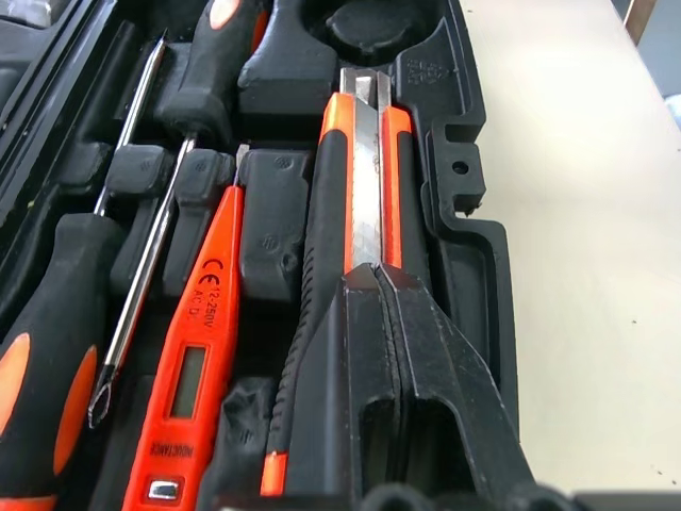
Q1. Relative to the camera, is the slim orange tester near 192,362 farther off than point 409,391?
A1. yes

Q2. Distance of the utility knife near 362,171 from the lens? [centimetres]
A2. 12.2 cm

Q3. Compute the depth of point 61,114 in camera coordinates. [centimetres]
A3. 13.8 cm

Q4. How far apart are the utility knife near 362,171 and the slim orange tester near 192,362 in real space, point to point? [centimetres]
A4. 6.9 cm

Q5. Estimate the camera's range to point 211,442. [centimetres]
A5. 9.7 cm

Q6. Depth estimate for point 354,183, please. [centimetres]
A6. 11.9 cm

